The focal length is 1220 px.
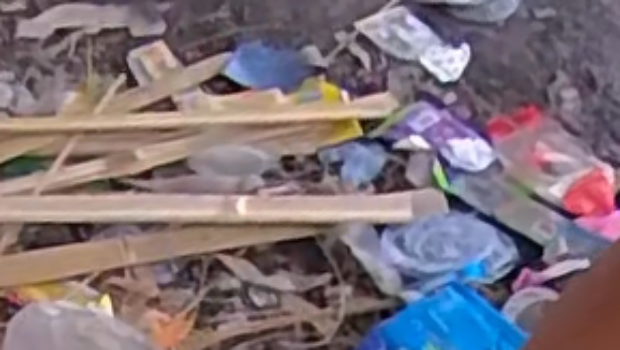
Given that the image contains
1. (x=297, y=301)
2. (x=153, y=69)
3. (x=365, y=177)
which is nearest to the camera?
(x=297, y=301)

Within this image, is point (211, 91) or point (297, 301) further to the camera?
point (211, 91)

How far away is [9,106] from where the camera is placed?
3.968 ft

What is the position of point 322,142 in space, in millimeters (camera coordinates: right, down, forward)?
(11, -29, 1131)

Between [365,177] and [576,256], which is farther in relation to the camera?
[365,177]

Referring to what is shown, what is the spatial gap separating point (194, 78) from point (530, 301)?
447 mm

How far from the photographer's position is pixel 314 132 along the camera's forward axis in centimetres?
113.9

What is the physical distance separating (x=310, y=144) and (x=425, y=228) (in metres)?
0.152

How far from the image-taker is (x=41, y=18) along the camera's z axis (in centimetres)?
130.5

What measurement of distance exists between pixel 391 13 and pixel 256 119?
21.5cm

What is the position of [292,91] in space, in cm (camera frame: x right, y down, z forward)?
(-1.7, -8.0, 118.1)

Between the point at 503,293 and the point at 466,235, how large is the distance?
64 mm

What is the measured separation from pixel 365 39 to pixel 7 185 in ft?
1.282

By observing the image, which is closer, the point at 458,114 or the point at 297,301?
the point at 297,301

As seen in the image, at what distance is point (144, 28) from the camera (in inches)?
50.55

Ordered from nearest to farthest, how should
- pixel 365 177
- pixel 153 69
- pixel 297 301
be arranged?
pixel 297 301 → pixel 365 177 → pixel 153 69

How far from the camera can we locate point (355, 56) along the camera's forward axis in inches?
48.10

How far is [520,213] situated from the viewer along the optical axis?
1.060 meters

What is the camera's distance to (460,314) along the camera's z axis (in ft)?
2.972

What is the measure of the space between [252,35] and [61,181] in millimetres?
288

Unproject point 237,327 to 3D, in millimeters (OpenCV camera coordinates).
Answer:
(-58, 120, 960)

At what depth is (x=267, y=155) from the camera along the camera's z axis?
1122 mm

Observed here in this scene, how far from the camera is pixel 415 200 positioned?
107.1 centimetres
